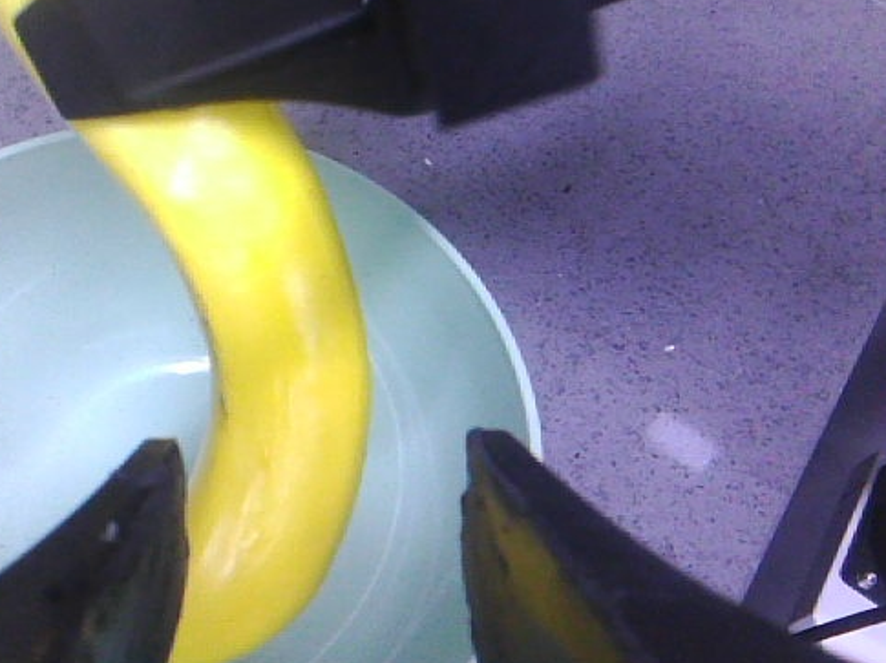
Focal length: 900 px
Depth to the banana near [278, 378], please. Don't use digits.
Seventeen centimetres.
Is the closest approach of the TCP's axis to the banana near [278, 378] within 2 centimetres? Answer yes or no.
Yes.
